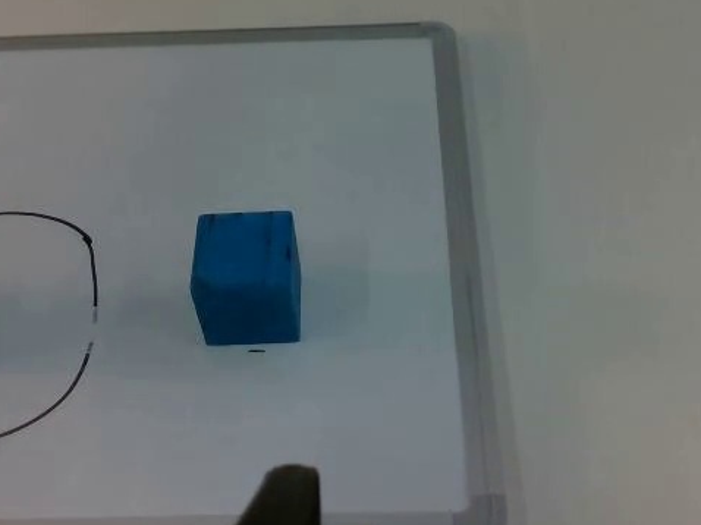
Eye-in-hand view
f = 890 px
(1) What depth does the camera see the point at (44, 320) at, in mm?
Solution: Maybe 483 mm.
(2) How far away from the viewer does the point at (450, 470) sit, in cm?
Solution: Depth: 40.9 cm.
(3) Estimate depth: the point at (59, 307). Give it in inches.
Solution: The camera is 19.2 in from the point at (59, 307).
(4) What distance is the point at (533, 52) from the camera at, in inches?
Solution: Its depth is about 24.3 in.
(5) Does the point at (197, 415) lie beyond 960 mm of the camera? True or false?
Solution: false
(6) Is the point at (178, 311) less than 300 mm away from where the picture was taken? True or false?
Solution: false
